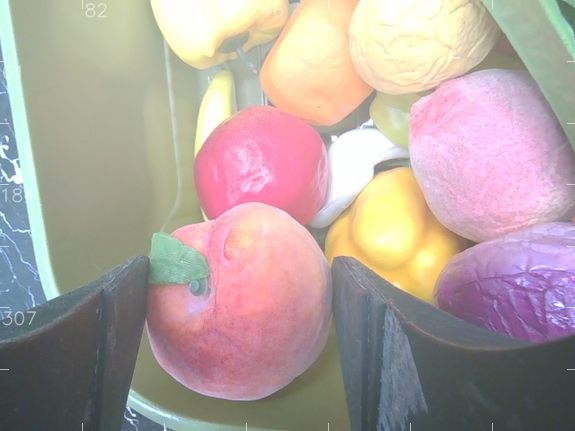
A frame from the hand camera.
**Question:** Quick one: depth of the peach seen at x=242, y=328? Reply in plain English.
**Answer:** About 117 mm.

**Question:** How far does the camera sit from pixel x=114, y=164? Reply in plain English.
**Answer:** Estimated at 191 mm.

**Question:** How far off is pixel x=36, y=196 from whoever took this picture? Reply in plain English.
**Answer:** Maybe 146 mm.

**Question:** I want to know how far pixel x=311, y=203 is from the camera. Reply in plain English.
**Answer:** It's about 202 mm away.

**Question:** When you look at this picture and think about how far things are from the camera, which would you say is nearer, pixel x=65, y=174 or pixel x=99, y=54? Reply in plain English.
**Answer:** I'd say pixel x=65, y=174.

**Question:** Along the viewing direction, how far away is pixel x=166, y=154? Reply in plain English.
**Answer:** 239 mm, roughly.

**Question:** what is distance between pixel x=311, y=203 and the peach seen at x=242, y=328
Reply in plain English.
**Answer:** Somewhere around 98 mm.

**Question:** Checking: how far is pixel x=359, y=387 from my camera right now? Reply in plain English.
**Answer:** Roughly 110 mm from the viewpoint.

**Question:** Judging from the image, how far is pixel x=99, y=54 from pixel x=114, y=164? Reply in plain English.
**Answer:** Somewhere around 54 mm.

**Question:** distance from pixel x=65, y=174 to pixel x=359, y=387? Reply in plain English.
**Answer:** That's roughly 141 mm.

